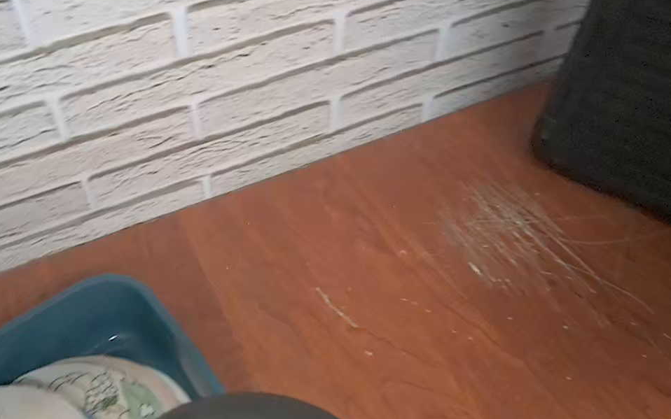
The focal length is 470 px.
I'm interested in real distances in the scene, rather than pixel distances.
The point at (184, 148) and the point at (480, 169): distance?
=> 345 millimeters
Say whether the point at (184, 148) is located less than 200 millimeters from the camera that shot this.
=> No
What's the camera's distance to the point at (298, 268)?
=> 487 millimeters
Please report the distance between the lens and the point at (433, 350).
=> 445 millimeters
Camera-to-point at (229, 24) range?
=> 451 millimeters
